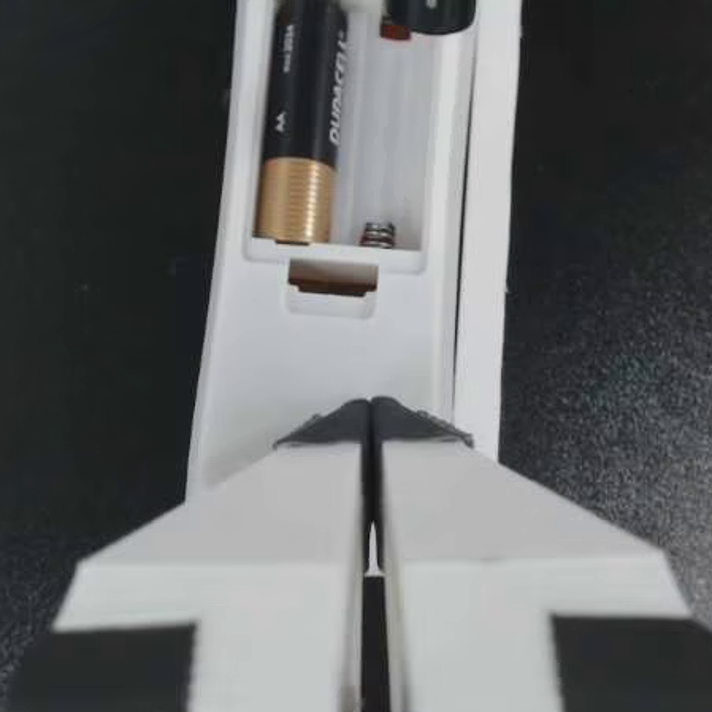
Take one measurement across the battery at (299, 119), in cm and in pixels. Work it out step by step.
Actual span ≈ 1.3 cm
Endpoints: (266, 117), (339, 123)
Apparent span = √((339 - 266)² + (123 - 117)²) = 73 px
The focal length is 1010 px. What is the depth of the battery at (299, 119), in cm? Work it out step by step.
Distance from the camera = focal length · actual span / apparent span = 1010 · 1.3 / 73 = 18.0 cm
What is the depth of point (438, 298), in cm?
18.2
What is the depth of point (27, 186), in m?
0.209
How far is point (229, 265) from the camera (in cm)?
18.2
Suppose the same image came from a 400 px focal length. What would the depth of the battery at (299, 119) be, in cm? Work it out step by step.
Distance from the camera = focal length · actual span / apparent span = 400 · 1.3 / 73 = 7.1 cm
